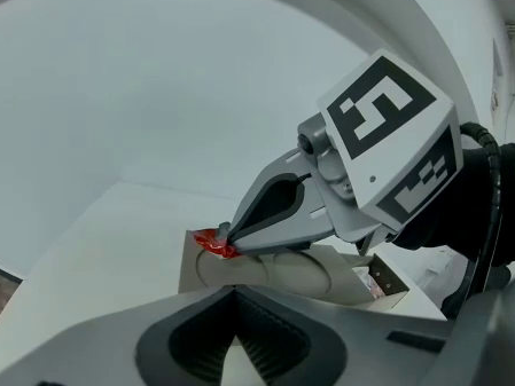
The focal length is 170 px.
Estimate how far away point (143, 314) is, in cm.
6.6
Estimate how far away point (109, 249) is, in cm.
22.8
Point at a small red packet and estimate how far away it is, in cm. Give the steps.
Position in the image: (218, 246)
Opposite edges: (201, 230), (229, 258)
Span in the image = √((229 − 201)² + (258 − 230)²) = 40 px
Real span ≈ 3.9 cm
Depth = focal length × real span ÷ span in the image = 170 × 3.9 ÷ 40 = 16.6 cm
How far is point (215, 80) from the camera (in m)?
0.355
